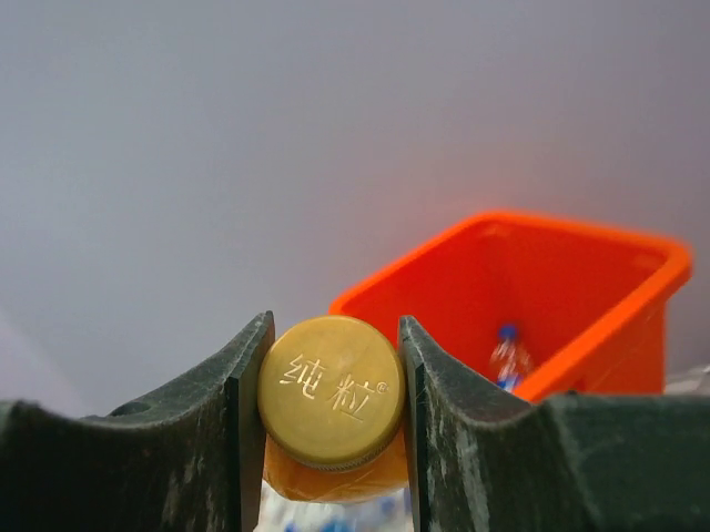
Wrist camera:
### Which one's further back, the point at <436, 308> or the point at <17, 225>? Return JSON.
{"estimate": "point at <17, 225>"}

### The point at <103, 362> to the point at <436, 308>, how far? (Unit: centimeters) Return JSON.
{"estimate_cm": 69.3}

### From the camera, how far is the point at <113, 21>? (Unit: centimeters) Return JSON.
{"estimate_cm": 56.0}

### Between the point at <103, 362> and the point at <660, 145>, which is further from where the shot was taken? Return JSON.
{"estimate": "point at <103, 362>"}

